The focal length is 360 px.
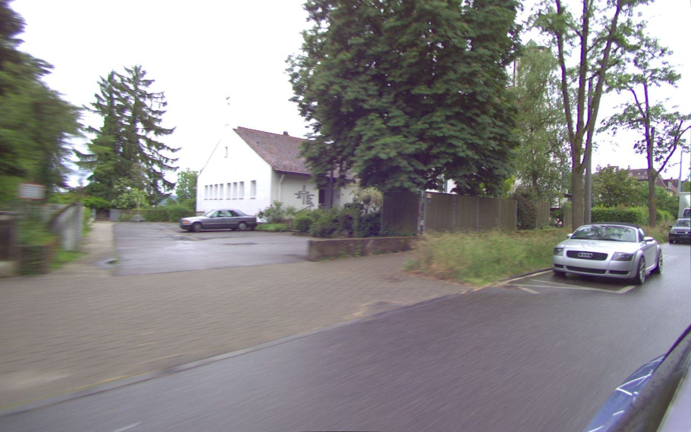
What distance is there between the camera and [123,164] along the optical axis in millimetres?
44106

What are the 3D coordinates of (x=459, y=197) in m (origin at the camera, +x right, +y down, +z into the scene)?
(5.02, -0.59, 15.08)

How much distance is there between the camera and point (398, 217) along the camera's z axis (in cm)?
1451

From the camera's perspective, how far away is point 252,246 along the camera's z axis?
13199 millimetres

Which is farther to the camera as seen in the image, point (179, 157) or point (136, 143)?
point (179, 157)

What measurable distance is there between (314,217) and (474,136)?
32.3 ft

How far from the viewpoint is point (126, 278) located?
6874mm

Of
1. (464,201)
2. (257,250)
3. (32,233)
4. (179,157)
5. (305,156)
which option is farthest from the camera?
(179,157)

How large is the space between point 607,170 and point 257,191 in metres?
55.5

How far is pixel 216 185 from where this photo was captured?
32599mm

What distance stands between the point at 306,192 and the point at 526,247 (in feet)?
59.9

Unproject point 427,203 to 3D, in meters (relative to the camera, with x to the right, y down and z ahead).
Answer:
(3.33, -0.32, 13.69)

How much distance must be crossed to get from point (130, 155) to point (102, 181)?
15.8ft

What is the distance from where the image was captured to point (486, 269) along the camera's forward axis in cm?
836

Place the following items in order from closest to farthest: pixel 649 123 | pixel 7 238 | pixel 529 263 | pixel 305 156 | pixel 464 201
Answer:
pixel 7 238
pixel 529 263
pixel 464 201
pixel 305 156
pixel 649 123

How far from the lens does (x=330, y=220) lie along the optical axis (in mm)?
18688

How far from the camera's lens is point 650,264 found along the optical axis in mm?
8256

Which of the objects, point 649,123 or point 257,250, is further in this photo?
point 649,123

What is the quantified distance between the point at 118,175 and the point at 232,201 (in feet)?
69.3

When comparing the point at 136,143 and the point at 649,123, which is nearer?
the point at 649,123

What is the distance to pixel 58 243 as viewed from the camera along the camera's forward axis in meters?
9.07

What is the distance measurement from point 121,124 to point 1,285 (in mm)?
42747

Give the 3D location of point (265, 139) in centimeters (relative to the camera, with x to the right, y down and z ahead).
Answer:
(-630, -578, 2982)
